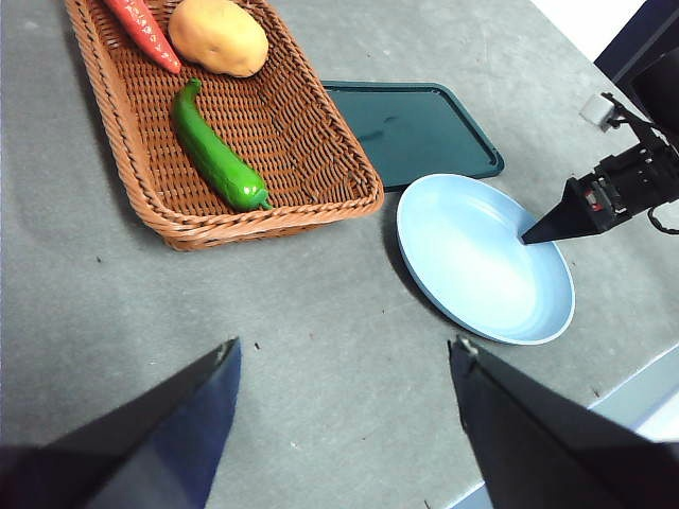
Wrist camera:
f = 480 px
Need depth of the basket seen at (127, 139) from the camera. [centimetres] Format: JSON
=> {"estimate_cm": 32.2}
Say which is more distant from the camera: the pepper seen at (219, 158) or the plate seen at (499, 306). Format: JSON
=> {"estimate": "plate"}
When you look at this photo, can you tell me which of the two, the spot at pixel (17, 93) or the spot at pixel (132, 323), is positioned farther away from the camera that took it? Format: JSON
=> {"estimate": "spot at pixel (17, 93)"}
